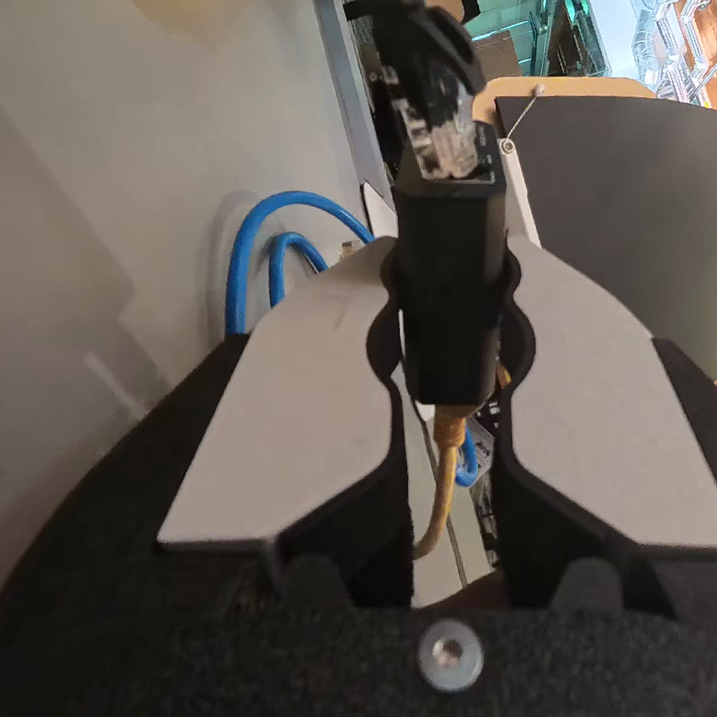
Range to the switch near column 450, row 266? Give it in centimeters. 10.0 centimeters.
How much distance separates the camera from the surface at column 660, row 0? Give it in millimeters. 3881 millimeters.
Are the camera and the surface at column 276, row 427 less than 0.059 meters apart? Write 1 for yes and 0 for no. 0
